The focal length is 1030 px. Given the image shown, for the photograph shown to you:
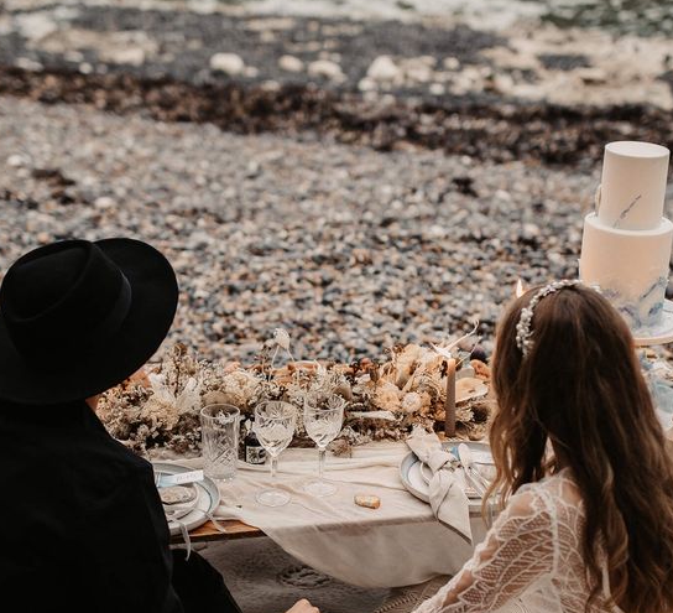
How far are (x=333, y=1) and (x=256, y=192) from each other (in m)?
7.75

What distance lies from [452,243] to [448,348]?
3.81 metres

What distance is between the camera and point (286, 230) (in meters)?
7.46

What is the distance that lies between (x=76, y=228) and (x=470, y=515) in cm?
520

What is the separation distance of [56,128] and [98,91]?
1547 mm

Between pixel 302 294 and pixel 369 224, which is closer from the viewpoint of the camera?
pixel 302 294

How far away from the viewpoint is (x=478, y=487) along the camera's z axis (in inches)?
121

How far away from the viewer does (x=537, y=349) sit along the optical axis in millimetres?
2002

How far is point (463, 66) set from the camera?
12.6 meters

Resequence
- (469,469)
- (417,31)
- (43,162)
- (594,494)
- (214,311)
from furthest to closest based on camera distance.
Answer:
(417,31), (43,162), (214,311), (469,469), (594,494)

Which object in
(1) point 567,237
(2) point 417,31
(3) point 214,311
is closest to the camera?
(3) point 214,311

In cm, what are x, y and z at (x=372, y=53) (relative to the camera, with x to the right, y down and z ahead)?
(46, -321, 1299)

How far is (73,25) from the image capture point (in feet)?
46.9

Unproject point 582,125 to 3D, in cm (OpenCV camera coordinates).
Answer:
(249, -183, 1041)

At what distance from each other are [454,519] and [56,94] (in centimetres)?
930

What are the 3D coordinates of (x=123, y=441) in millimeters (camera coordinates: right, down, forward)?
(-667, 421, 3223)

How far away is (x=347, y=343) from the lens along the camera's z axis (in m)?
5.83

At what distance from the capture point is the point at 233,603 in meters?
2.66

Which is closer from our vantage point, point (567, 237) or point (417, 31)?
point (567, 237)

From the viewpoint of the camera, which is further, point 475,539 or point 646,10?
point 646,10

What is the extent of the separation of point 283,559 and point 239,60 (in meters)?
9.42

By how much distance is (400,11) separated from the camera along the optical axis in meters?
14.9

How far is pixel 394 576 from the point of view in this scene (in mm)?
3077
